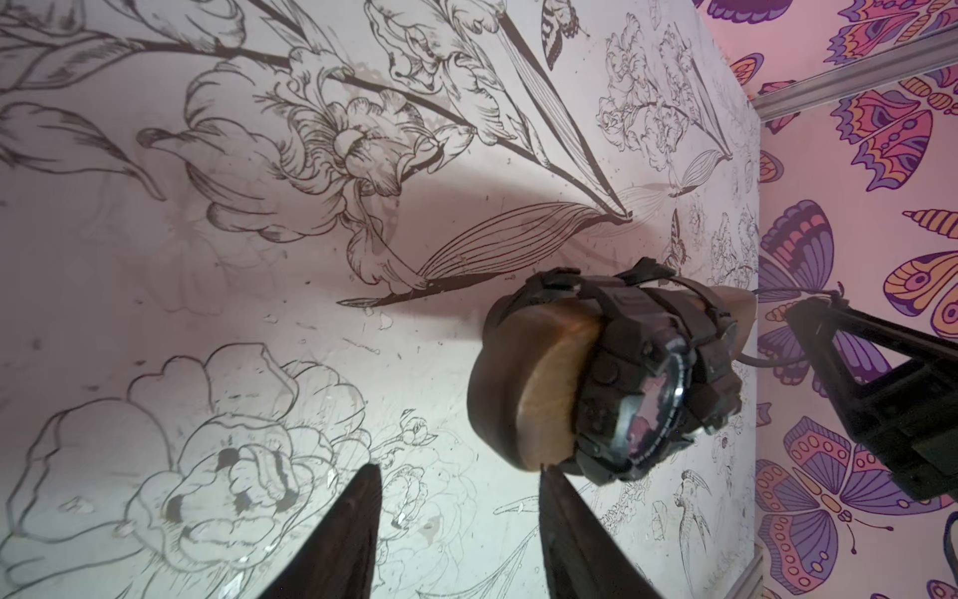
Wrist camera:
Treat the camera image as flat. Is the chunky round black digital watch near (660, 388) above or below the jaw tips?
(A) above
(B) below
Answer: (A)
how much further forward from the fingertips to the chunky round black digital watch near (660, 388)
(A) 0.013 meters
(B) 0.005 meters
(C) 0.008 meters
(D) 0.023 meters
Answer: (D)
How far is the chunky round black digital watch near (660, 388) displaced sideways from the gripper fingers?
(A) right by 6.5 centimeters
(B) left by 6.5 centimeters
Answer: (A)
